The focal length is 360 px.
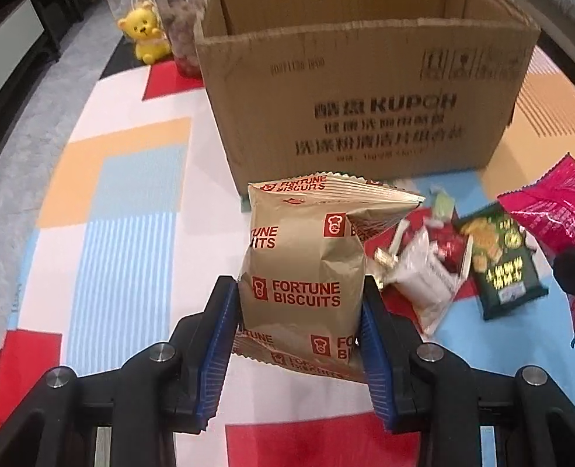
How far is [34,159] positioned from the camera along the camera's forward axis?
38.73 inches

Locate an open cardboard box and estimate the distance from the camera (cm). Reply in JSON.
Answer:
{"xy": [369, 101], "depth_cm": 21.9}

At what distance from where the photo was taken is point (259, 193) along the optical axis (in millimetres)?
124

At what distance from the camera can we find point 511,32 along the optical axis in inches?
6.63

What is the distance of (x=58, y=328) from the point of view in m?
0.260

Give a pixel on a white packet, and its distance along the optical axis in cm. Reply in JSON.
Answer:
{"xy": [422, 282], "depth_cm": 21.8}

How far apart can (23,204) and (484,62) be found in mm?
1178

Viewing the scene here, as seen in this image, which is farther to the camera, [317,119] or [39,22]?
[39,22]

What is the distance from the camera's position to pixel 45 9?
115.0cm

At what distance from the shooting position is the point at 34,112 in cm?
113.0

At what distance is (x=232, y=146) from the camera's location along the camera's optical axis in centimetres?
24.6

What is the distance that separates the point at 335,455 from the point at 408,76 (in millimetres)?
247

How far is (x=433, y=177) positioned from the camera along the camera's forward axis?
0.975 ft

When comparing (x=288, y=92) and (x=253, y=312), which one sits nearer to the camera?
(x=253, y=312)

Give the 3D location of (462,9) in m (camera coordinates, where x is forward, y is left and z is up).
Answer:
(0.255, -0.162, 0.203)

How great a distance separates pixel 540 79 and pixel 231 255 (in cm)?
44.4

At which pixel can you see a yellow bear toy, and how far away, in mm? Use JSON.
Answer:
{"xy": [145, 31], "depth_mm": 404}

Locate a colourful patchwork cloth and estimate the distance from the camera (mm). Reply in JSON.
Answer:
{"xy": [124, 206], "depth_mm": 319}

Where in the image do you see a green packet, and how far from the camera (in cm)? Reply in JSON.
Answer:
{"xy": [504, 259], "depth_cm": 23.0}

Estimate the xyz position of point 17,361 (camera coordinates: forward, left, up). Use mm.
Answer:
(246, 246, -125)

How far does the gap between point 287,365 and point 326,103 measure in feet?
0.540
